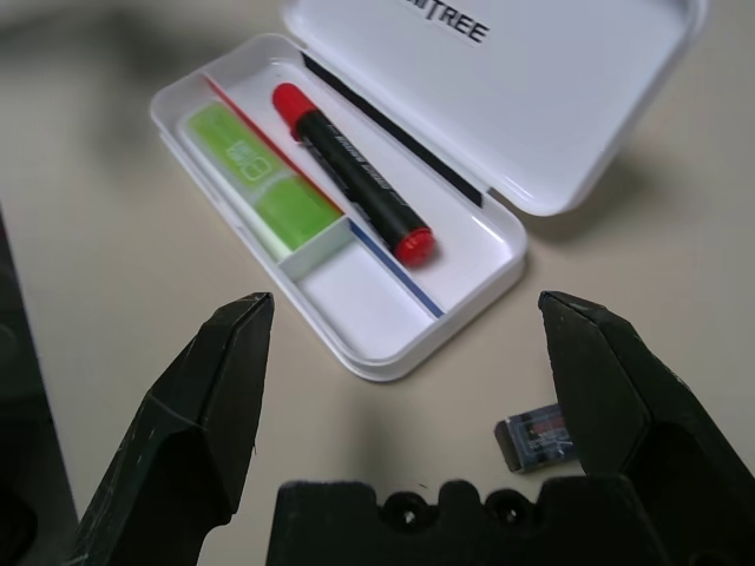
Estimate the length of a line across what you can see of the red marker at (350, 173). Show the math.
Real span ≈ 1.6 cm
Edges: (338, 185), (366, 160)
Span in the image = √((366 − 338)² + (185 − 160)²) = 38 px
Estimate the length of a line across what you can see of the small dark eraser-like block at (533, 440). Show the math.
Real span ≈ 1.6 cm
Edges: (526, 413), (541, 465)
Span in the image = √((541 − 526)² + (465 − 413)²) = 54 px
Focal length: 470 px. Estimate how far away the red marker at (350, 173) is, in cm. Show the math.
Distance from the camera = focal length × real span ÷ span in the image = 470 × 1.6 ÷ 38 = 19.8 cm
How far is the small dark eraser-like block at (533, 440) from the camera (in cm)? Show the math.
Distance from the camera = focal length × real span ÷ span in the image = 470 × 1.6 ÷ 54 = 13.9 cm
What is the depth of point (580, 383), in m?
0.101
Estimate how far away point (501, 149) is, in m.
0.185
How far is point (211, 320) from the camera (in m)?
0.100
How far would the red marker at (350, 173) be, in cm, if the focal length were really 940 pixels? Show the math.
Distance from the camera = focal length × real span ÷ span in the image = 940 × 1.6 ÷ 38 = 39.6 cm
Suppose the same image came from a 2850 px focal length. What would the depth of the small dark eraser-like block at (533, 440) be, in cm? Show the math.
Distance from the camera = focal length × real span ÷ span in the image = 2850 × 1.6 ÷ 54 = 84.4 cm
